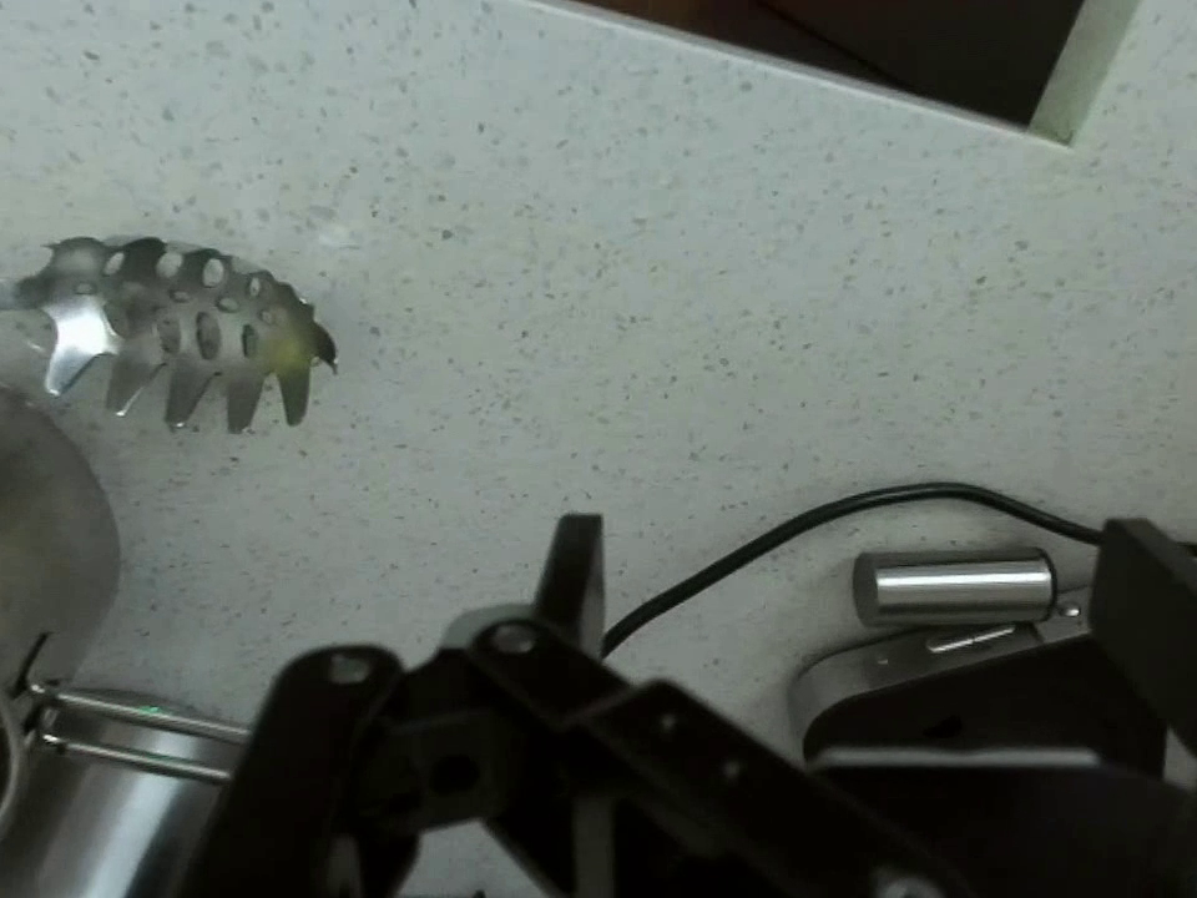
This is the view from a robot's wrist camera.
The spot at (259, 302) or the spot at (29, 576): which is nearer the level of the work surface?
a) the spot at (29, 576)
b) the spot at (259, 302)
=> b
